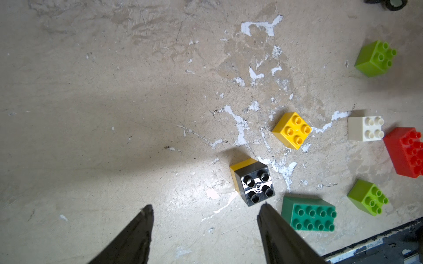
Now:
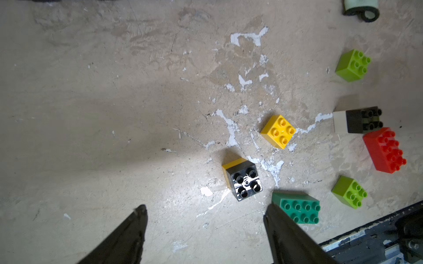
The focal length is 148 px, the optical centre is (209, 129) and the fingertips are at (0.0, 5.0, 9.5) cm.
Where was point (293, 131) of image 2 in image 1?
[309, 130]
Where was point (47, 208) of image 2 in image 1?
[42, 209]
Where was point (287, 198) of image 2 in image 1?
[300, 203]
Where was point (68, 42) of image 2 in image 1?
[65, 29]
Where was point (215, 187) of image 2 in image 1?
[222, 190]
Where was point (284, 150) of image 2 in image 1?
[297, 150]
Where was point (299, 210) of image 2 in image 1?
[313, 216]
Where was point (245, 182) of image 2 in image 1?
[256, 186]
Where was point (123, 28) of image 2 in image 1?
[124, 15]
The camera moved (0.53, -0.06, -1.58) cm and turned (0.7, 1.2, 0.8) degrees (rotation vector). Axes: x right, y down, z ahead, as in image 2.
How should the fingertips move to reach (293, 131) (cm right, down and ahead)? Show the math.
Same point in image 1: (309, 130)
Lens distortion: small
Without the rotation = (309, 130) rotated by (-0.7, -1.2, -0.8) degrees = (305, 130)
Disparity in x = 305 − 293 = 12 px
Pixels from centre = 305 − 209 = 96 px
Depth = (focal length × move right − pixels from centre × move ahead) ÷ disparity = (148 × 0.53 − 96 × (-1.58)) ÷ 12 = (78.44 − (-151.68)) ÷ 12 = 230.12 ÷ 12 = 19.2 cm
Right of the camera = (x − centre x) × depth ÷ focal length = (293 − 209) × 19.2 ÷ 148 = 10.9 cm
Down from the camera = (y − centre y) × depth ÷ focal length = (131 − 129) × 19.2 ÷ 148 = 0.3 cm
Offset = (right, down, depth) − fingertips = (10.9, 0.3, 19.2) − (0.0, 5.0, 9.5) = (10.9, -4.7, 9.7) cm
Between the fingers? no
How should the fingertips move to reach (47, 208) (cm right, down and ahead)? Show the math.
Same point in image 1: (42, 209)
Lens distortion: small
Without the rotation = (42, 209) rotated by (-0.7, -1.2, -0.8) degrees = (35, 216)
Disparity in x = 35 − 47 = -12 px
Pixels from centre = 35 − 209 = -174 px
Depth = (focal length × move right − pixels from centre × move ahead) ÷ disparity = (148 × 0.53 − (-174) × (-1.58)) ÷ (-12) = (78.44 − 274.92) ÷ (-12) = -196.48 ÷ (-12) = 16.4 cm
Right of the camera ≈ -18.1 cm
Down from the camera ≈ 8.2 cm
Offset = (right, down, depth) − fingertips = (-18.1, 8.2, 16.4) − (0.0, 5.0, 9.5) = (-18.1, 3.2, 6.9) cm
Between the fingers? no
